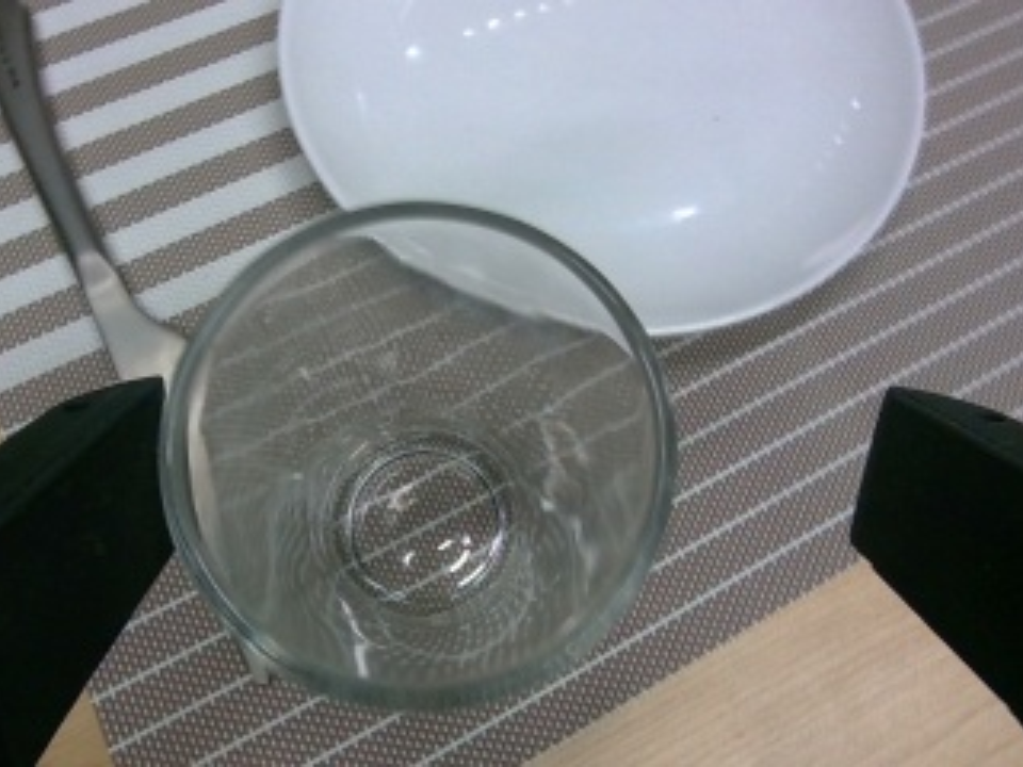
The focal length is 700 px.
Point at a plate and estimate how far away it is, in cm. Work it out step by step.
Pixel: (688, 132)
Edge pixels: (314, 167), (909, 167)
Size in the image = 909 − 314 = 595 px
Physical size ≈ 17.7 cm
Distance from the camera = focal length × physical size / size in the image = 700 × 17.7 / 595 = 20.8 cm
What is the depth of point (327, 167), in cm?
20.0
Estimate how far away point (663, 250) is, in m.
0.20
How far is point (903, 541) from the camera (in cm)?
8.4
